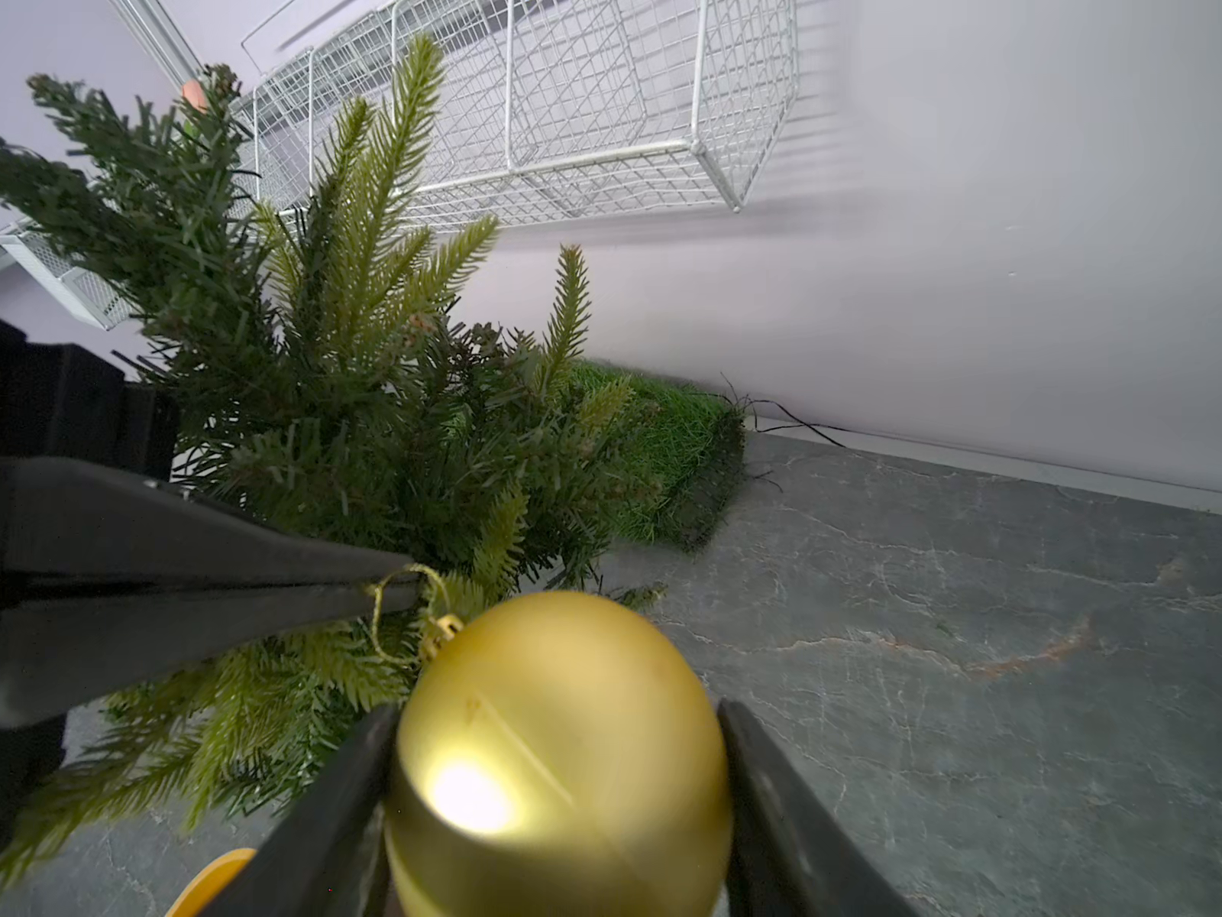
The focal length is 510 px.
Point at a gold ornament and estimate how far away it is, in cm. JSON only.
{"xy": [558, 794], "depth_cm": 6.7}
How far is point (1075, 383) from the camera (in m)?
0.333
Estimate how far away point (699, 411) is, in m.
0.480
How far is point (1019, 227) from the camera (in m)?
0.297
